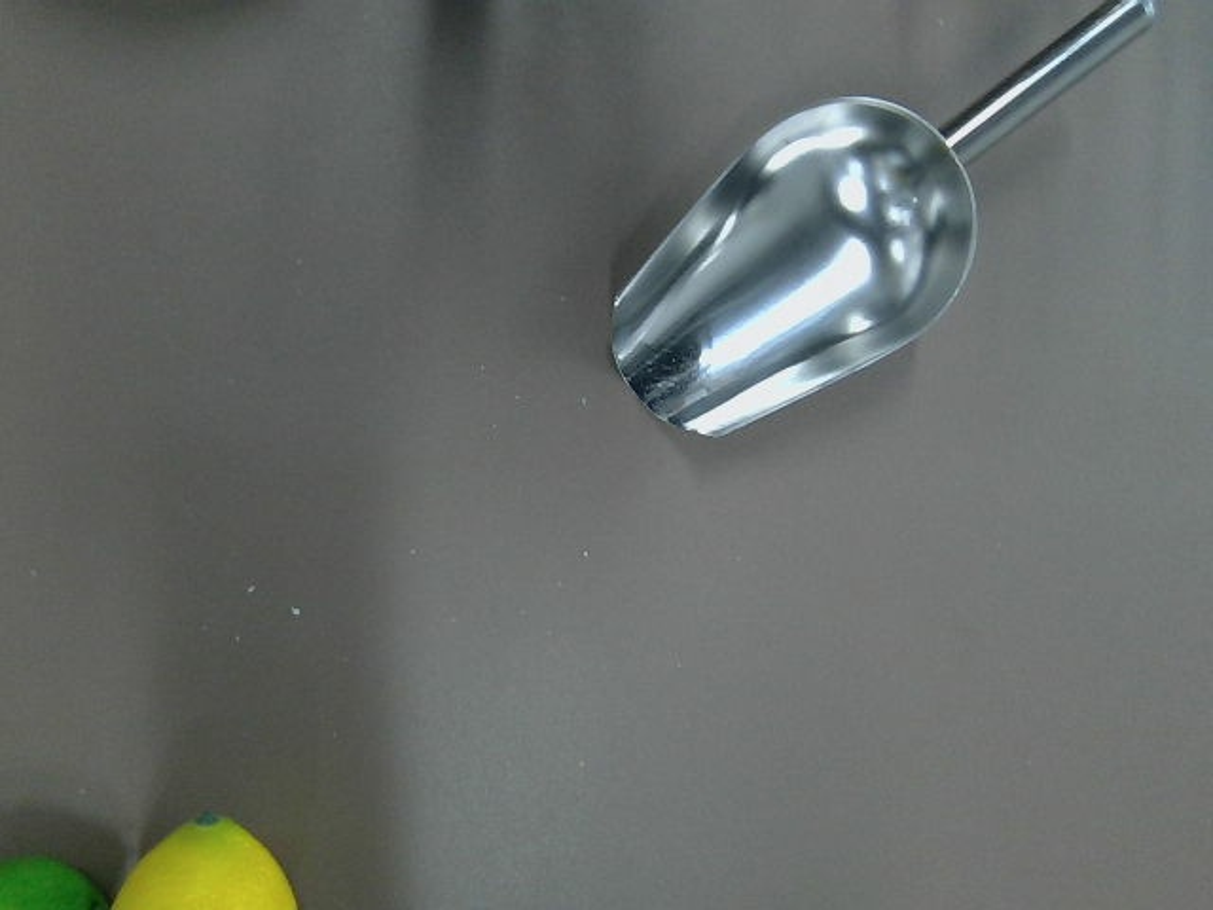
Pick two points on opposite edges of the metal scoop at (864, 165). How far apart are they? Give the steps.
True size: about 8.5 cm
Endpoints: (809, 110), (967, 268)
Size in pixels = sqrt((967 - 809)^2 + (268 - 110)^2) = 223 px
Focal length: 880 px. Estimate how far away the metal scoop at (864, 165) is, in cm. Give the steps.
Depth = focal length * true size / size in pixels = 880 * 8.5 / 223 = 33.5 cm
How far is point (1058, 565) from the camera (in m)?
0.385
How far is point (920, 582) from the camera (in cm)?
37.8
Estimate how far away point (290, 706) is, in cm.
35.0
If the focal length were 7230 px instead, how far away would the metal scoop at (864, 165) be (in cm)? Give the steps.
Depth = focal length * true size / size in pixels = 7230 * 8.5 / 223 = 275.6 cm
